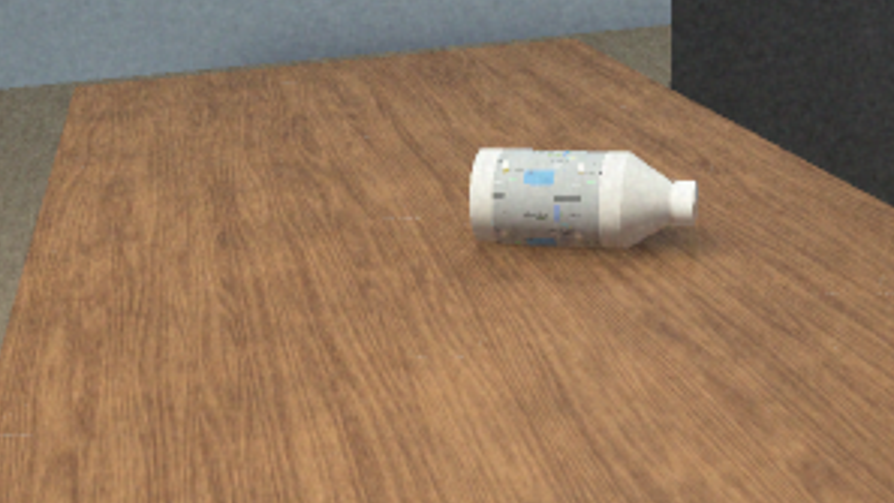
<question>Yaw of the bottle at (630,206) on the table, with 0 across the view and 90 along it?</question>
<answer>17 degrees</answer>
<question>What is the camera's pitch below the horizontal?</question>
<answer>20 degrees</answer>
